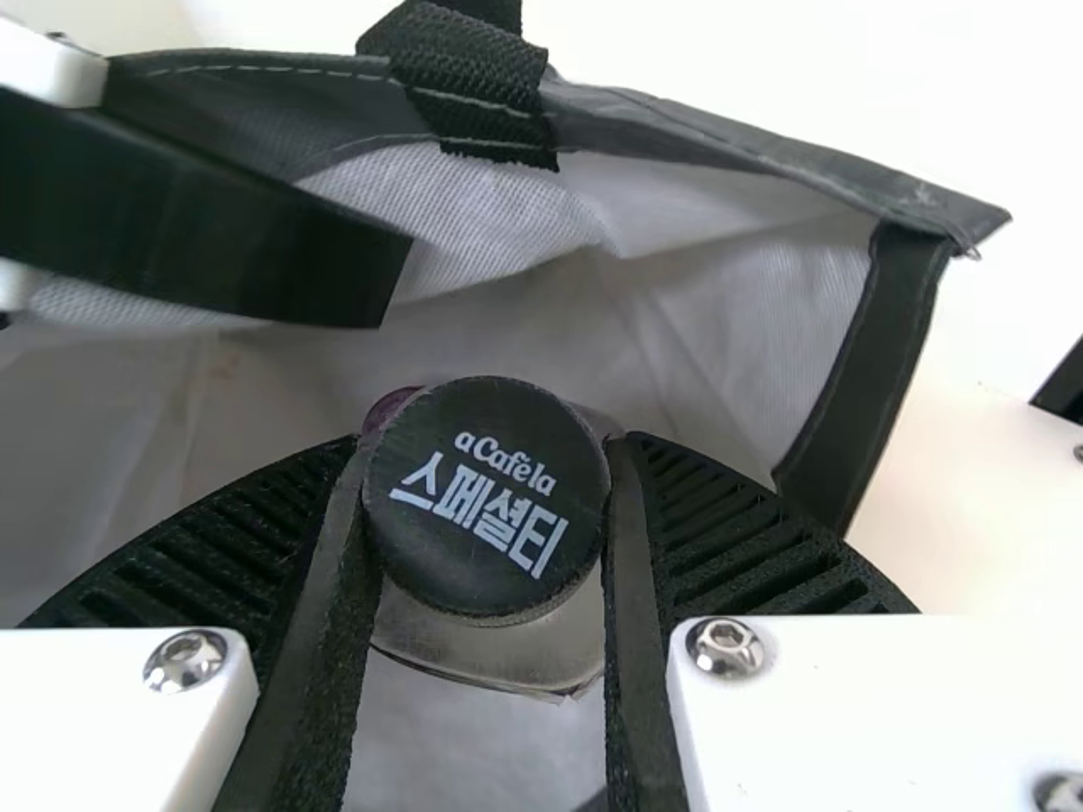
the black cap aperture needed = 3.5 cm
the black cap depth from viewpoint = 9.8 cm
